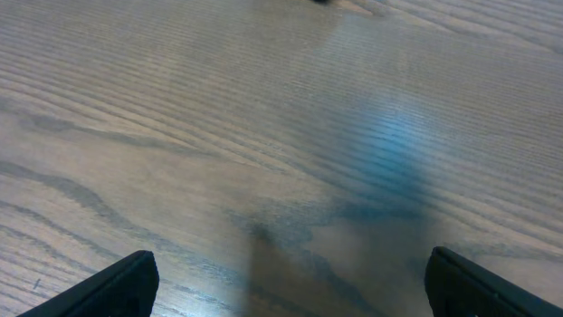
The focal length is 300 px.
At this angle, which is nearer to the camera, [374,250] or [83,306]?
[83,306]

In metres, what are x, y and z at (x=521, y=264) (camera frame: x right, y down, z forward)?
(0.146, 0.065, 0.174)

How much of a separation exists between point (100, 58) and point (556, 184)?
0.363 m

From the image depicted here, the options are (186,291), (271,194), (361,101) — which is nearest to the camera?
(186,291)

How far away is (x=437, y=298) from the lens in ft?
0.272

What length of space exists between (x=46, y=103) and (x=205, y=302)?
20.0 centimetres

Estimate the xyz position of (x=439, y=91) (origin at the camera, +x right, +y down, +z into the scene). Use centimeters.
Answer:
(12.6, -5.4, 23.2)

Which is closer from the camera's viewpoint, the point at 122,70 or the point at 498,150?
the point at 498,150

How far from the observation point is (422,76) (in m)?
0.238

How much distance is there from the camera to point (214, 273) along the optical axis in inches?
6.95

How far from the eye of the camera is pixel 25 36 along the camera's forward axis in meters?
0.265

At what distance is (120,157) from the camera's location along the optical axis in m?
0.212

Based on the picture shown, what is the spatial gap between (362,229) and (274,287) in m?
0.065

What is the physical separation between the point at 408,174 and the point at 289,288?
0.110 meters

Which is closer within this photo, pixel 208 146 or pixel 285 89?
pixel 208 146

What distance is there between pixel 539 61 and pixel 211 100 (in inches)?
10.91

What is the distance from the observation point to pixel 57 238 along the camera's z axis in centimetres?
18.8

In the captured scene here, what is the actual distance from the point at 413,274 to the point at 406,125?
0.347 feet

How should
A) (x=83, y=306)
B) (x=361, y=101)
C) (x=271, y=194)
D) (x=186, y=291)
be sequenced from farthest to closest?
(x=361, y=101), (x=271, y=194), (x=186, y=291), (x=83, y=306)

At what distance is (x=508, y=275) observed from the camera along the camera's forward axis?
0.172 metres

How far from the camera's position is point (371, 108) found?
0.740 ft

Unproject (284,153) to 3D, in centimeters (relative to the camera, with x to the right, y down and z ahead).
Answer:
(0.2, -0.3, 21.1)

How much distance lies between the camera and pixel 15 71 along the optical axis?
0.248m
